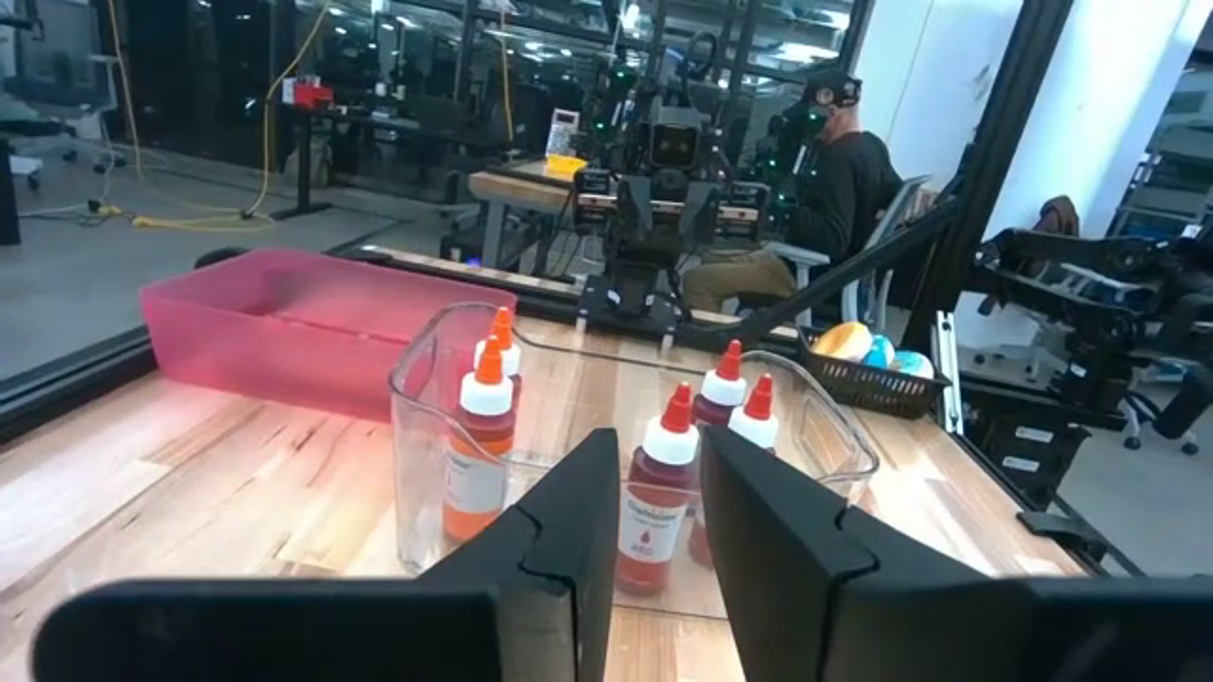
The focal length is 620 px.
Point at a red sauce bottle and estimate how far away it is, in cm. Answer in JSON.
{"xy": [658, 484], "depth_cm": 31.6}
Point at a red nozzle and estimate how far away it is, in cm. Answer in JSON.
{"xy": [675, 419], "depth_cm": 31.1}
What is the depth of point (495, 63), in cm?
416.5
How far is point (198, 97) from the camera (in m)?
4.55
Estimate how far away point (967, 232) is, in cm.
71.1
